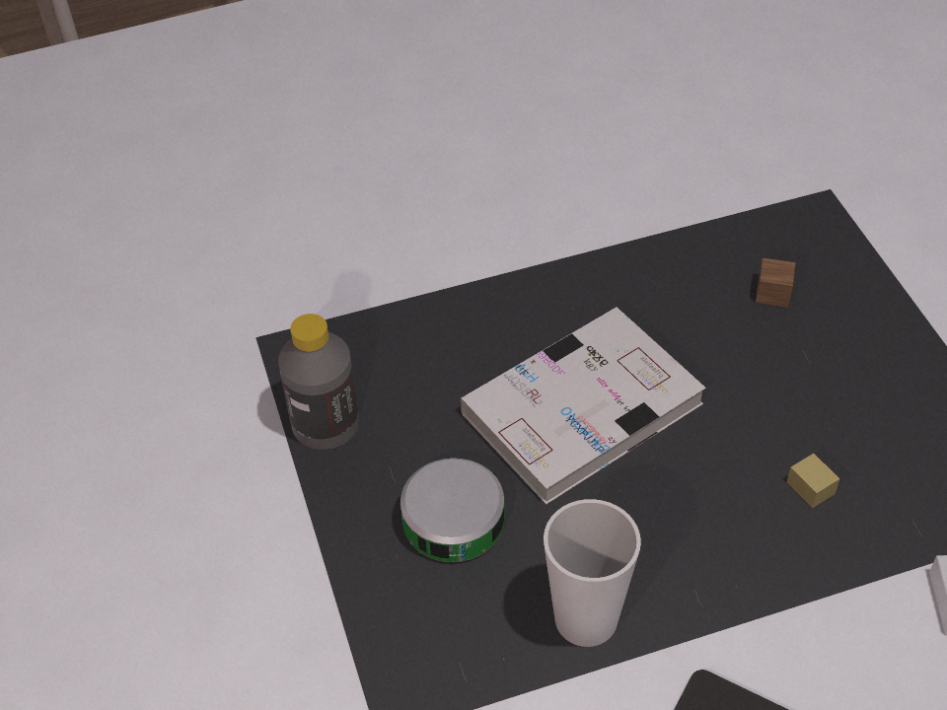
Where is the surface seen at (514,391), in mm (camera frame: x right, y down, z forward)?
(36, 32, 1203)

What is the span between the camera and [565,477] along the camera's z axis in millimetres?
1148

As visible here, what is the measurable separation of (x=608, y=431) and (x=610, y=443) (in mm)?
13

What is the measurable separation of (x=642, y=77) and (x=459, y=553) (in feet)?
2.15

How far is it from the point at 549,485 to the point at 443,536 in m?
0.10

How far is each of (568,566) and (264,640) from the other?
0.25 metres

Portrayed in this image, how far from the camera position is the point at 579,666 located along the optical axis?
1.06 meters

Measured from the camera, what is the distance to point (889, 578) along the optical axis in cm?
110.0

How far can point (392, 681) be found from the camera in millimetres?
1051

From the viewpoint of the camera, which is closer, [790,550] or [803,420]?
[790,550]

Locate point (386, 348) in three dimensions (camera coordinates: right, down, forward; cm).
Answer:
(-8.1, -0.6, 127.0)

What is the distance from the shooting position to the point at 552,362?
1.22 m

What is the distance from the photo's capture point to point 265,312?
1.30 meters

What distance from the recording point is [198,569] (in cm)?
112.2

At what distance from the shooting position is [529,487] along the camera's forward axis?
1165mm

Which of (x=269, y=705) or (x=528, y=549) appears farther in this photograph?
(x=528, y=549)

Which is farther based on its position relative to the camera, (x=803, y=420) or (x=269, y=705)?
(x=803, y=420)
